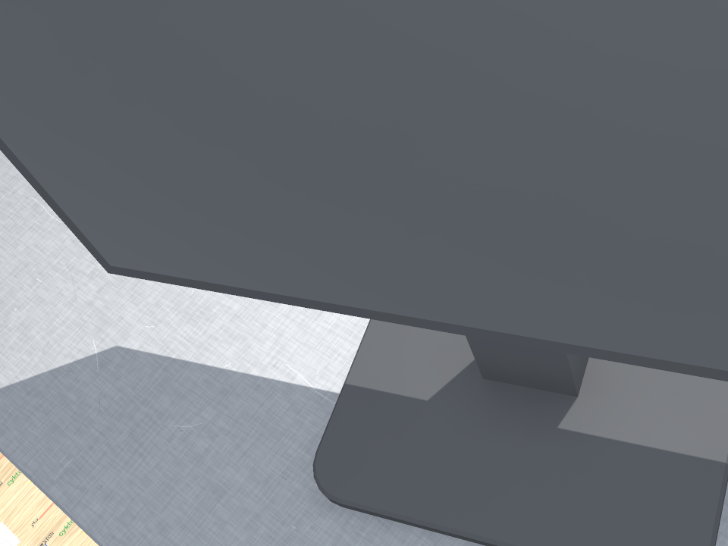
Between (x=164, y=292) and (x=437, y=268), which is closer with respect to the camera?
(x=437, y=268)

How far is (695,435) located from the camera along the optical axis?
1.673ft

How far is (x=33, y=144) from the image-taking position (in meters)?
0.50

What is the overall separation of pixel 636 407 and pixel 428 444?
0.375 ft

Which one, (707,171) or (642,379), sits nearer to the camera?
(707,171)

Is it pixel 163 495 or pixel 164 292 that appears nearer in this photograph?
pixel 163 495

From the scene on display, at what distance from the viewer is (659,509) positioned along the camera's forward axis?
19.44 inches

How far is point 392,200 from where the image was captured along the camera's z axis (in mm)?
422

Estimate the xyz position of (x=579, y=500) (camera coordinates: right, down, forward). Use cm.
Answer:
(11.1, 11.7, 50.8)

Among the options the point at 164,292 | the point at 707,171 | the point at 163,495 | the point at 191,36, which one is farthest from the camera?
the point at 164,292

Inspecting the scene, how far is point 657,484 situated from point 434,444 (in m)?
0.12

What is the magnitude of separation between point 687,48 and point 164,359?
0.44 m

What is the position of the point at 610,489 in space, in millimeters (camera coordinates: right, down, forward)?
(126, 111, 507)

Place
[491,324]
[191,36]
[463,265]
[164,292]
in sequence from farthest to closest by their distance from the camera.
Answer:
[164,292] → [491,324] → [463,265] → [191,36]

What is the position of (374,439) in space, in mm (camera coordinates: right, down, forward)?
(6, 95, 563)

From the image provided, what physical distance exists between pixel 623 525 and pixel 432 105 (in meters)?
0.25

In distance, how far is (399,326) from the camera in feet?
1.97

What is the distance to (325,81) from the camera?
369 mm

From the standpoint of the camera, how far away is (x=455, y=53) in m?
0.33

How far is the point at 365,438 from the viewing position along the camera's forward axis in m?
0.56

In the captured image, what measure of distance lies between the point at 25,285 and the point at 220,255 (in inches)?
10.59

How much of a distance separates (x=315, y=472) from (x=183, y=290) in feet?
0.61

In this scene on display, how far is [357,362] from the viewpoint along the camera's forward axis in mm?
595
